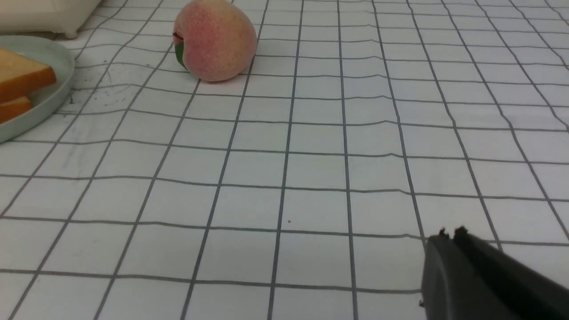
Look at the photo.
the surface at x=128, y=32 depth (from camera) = 0.488m
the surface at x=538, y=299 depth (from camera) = 0.080m
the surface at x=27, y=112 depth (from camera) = 0.335m
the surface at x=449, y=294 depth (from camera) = 0.083m
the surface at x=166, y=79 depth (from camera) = 0.409m
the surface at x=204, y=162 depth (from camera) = 0.319m
